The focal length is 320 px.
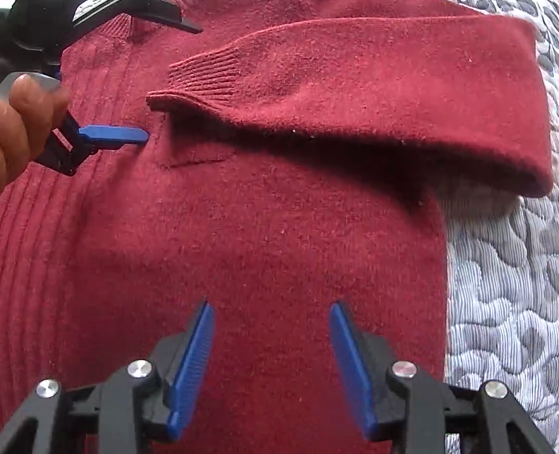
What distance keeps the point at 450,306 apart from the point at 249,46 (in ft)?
0.714

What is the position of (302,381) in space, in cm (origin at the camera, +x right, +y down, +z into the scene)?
(1.2, 7.9, 15.0)

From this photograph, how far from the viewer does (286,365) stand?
15.4 centimetres

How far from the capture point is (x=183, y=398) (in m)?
0.073

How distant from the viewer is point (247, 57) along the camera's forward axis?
20.8cm

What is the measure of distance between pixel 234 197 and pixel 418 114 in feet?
0.382

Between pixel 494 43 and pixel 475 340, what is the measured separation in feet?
0.608

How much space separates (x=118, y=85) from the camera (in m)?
0.242

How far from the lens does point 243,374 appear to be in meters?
0.157

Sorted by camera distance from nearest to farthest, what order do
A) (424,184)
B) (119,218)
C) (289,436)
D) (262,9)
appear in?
(289,436), (424,184), (119,218), (262,9)

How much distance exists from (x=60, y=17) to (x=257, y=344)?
8.35 inches

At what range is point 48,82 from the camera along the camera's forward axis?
123mm

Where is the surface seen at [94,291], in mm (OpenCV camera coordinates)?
(-123, 43, 184)

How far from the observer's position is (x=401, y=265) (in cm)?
15.7

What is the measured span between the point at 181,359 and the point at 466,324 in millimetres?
145

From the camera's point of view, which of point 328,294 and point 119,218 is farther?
point 119,218

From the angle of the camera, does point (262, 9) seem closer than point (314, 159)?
No

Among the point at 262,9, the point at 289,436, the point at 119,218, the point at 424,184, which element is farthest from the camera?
the point at 262,9

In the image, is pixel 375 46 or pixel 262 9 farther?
pixel 262 9

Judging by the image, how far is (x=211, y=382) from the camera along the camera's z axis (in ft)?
0.518

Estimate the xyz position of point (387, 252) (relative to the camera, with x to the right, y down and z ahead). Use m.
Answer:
(0.056, 0.013, 0.160)

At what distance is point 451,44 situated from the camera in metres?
0.162

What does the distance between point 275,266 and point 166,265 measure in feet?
0.216
